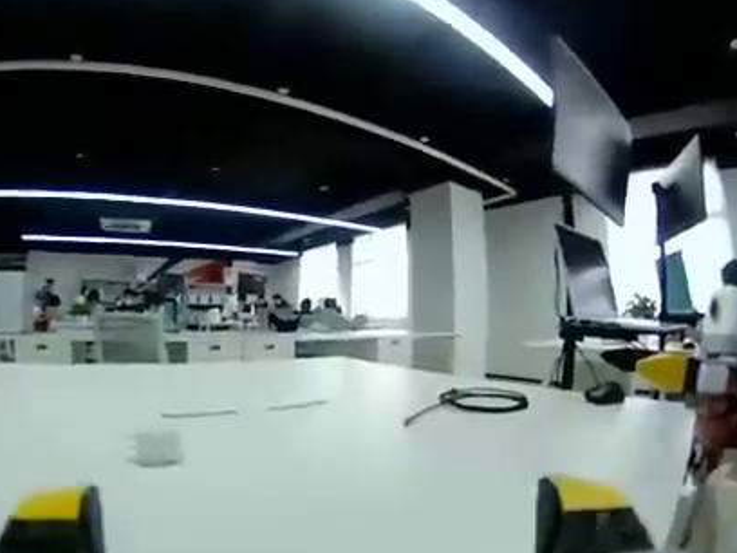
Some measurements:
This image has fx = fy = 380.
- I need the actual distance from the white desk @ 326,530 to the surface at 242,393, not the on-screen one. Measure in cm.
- 54 centimetres.
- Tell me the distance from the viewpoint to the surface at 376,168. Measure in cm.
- 476 centimetres.
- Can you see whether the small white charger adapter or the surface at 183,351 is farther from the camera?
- The surface at 183,351.
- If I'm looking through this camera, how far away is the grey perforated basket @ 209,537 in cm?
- I can't spot any grey perforated basket.
